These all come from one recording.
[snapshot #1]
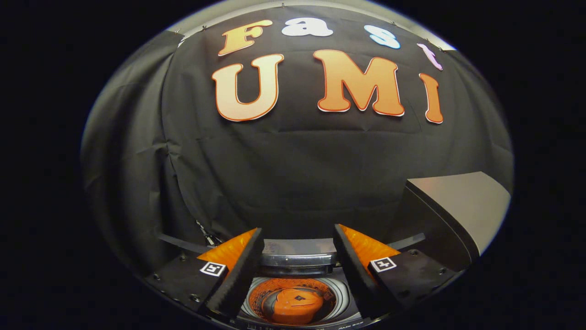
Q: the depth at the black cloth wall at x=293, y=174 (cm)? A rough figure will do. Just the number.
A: 48
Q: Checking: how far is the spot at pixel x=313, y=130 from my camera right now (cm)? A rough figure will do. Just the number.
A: 43
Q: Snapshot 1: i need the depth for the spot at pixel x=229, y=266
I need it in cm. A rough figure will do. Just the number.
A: 7
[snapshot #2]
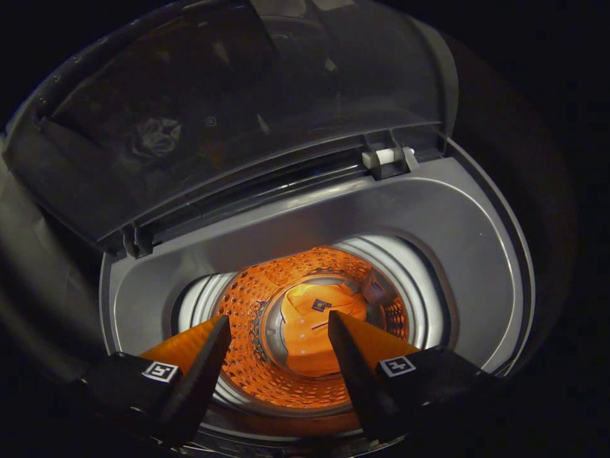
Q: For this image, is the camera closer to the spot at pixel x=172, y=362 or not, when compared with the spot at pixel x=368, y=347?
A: Yes.
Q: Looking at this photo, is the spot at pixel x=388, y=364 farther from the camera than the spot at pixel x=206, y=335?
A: No.
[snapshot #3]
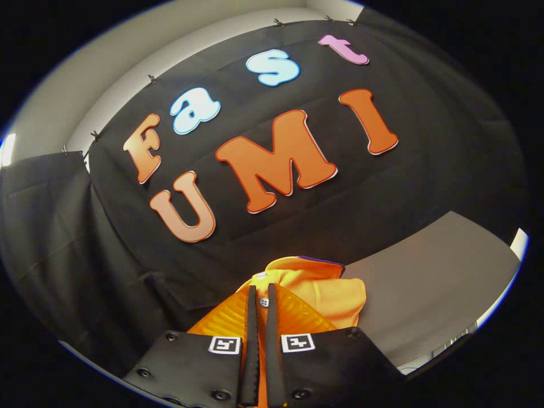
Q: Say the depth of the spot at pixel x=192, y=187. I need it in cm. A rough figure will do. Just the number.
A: 64
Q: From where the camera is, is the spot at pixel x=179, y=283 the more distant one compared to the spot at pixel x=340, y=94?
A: Yes.
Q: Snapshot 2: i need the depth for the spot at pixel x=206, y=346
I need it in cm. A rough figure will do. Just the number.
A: 9
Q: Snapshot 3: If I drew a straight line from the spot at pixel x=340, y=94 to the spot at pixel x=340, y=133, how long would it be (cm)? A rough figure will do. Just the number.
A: 20
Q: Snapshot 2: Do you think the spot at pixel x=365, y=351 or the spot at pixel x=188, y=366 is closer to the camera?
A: spot at pixel x=188, y=366
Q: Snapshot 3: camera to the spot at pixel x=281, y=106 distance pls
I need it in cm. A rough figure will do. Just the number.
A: 57
